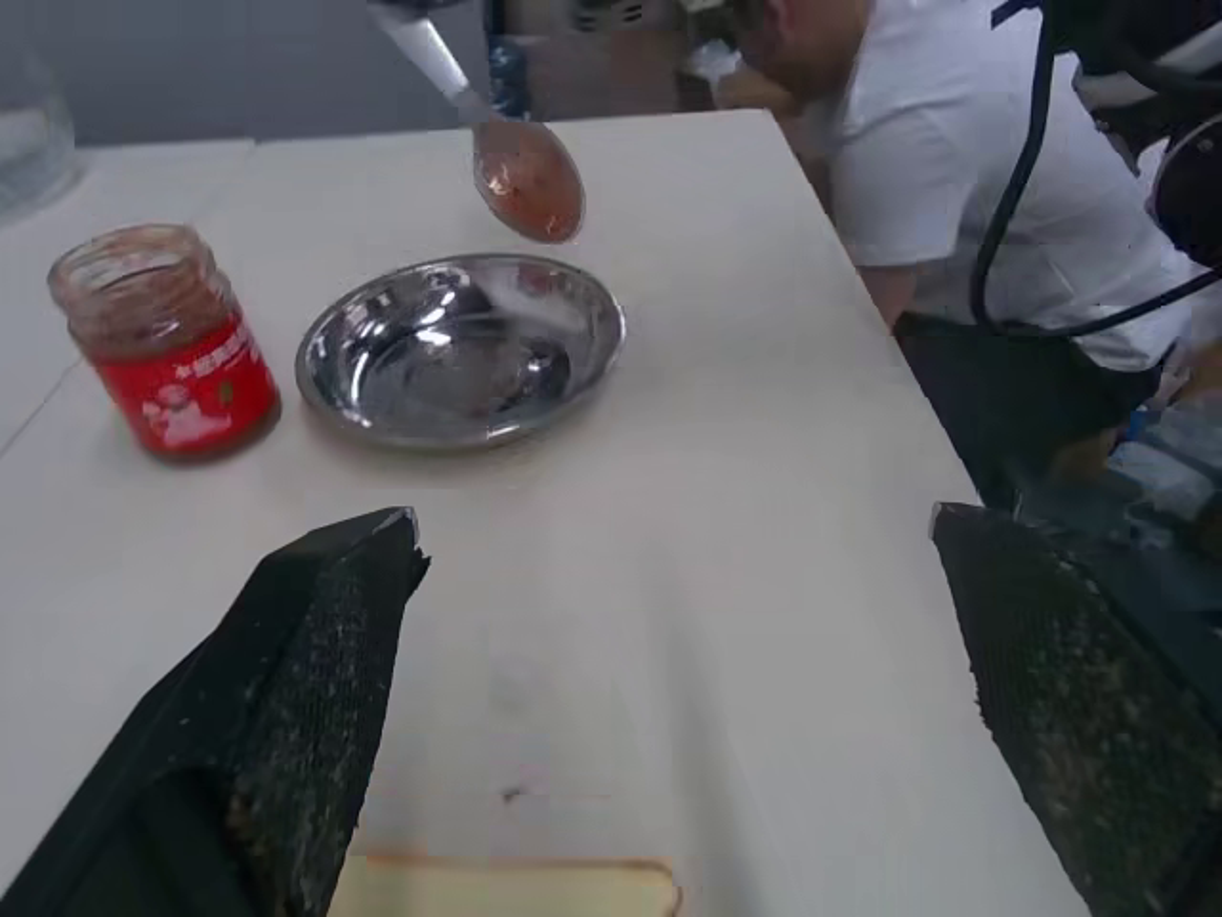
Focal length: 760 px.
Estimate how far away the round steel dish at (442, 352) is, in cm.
32.4
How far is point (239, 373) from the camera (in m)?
0.30
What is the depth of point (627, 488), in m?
0.29
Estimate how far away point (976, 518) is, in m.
0.09
